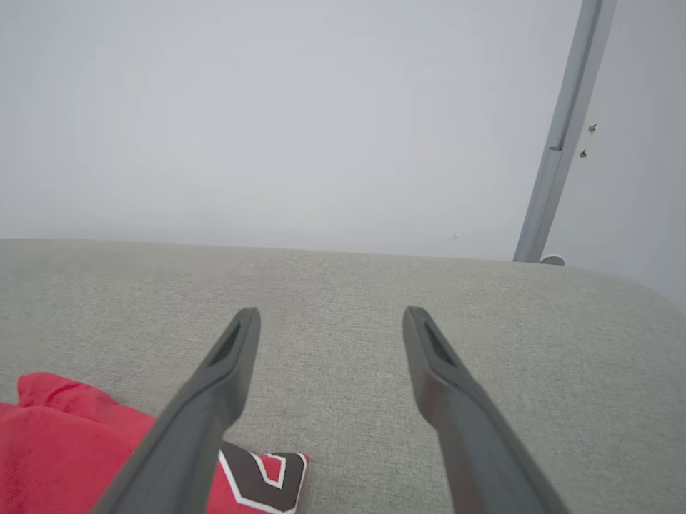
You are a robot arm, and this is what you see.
Q: Depth ordering question: the garment at (31,442) in front of pixel (369,66) relative to the camera? Write 1 for yes and 0 for no.
A: 1
Q: Which object, pixel (378,376) or pixel (536,111), has more distance to the camera?
A: Pixel (536,111)
Q: In terms of distance from the camera, by what margin does pixel (669,222) exceed pixel (333,351)?
A: 306mm
